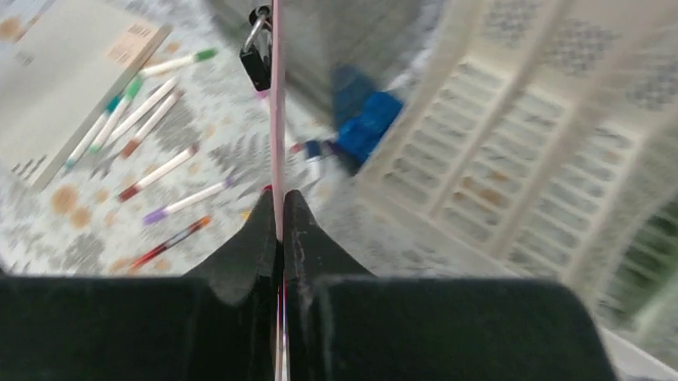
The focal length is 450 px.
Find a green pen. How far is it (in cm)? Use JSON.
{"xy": [131, 90], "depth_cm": 67.2}
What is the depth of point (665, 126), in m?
0.482
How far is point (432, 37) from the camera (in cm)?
61.3
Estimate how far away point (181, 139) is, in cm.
63.0
